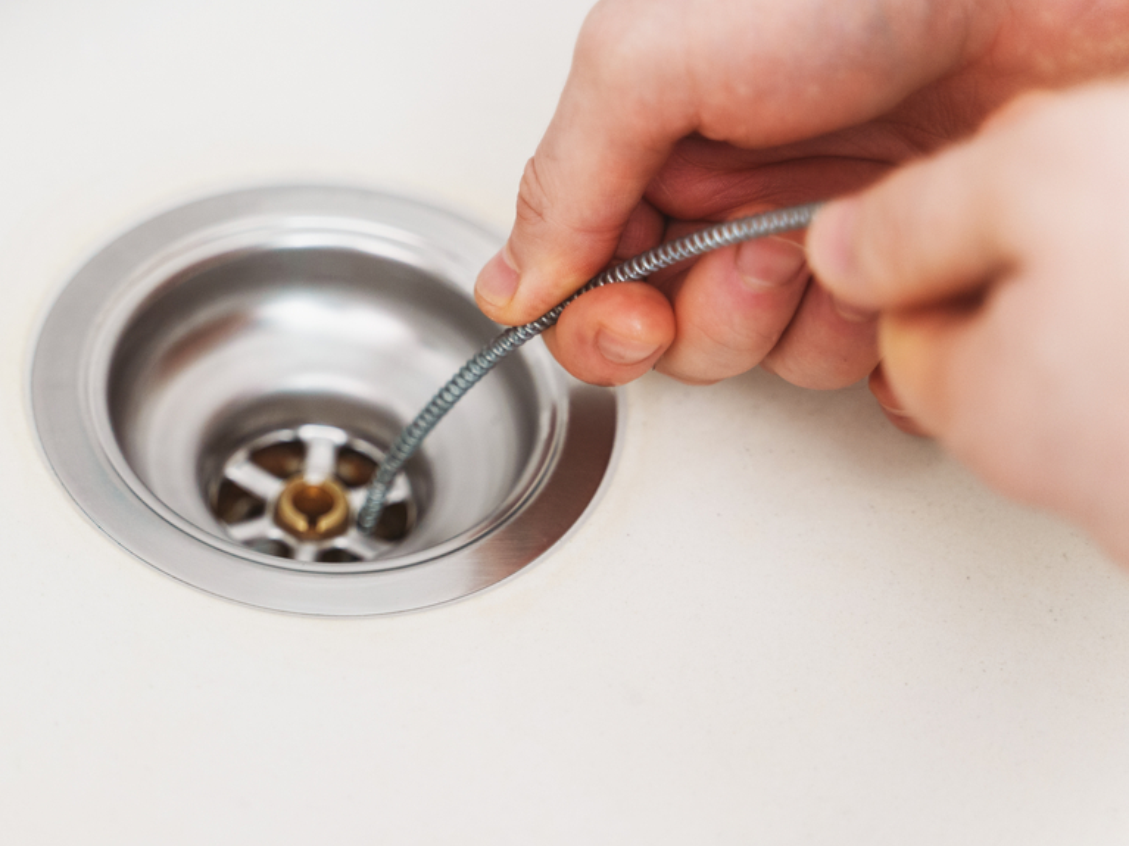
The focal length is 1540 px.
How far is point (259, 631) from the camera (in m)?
0.24
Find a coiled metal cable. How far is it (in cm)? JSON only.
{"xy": [542, 322], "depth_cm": 27.9}
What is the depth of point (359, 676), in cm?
23.4
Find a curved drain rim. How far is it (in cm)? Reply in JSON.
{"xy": [228, 561], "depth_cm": 25.2}
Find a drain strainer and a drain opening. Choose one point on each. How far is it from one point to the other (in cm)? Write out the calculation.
Drain strainer: pixel (305, 403), depth: about 32.6 cm
Drain opening: pixel (308, 496), depth: about 30.9 cm
Offset across the image: about 1.8 cm
Depth offset = 32.6 - 30.9 = 1.7 cm
Distance = sqrt(offset across the image^2 + depth offset^2) = sqrt(1.8^2 + 1.7^2) = 2.5 cm
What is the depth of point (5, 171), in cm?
28.9
